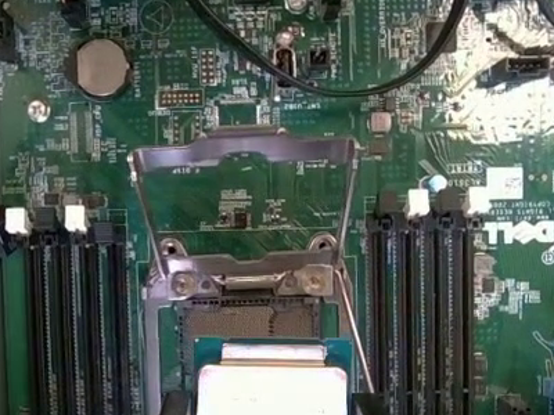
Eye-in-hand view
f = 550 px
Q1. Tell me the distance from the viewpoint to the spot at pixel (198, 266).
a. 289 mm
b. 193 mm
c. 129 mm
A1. b

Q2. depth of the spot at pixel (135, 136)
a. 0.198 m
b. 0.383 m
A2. a

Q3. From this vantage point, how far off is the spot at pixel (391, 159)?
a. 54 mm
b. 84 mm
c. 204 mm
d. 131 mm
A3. c

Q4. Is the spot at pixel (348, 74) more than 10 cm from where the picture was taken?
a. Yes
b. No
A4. a

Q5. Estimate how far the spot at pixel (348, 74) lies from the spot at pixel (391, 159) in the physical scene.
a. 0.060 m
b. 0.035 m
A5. b

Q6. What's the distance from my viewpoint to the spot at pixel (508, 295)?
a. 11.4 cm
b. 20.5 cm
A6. b

